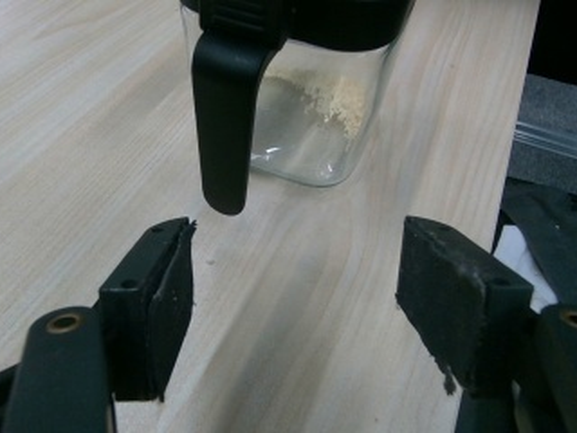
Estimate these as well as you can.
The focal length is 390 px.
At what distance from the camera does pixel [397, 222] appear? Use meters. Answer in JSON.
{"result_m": 0.163}
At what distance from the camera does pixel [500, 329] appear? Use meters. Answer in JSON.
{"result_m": 0.070}
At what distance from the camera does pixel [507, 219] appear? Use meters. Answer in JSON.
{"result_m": 0.268}
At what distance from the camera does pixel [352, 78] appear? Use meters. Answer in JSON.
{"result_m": 0.204}
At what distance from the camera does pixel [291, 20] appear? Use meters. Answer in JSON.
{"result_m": 0.099}
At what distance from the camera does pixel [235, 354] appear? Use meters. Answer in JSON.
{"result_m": 0.128}
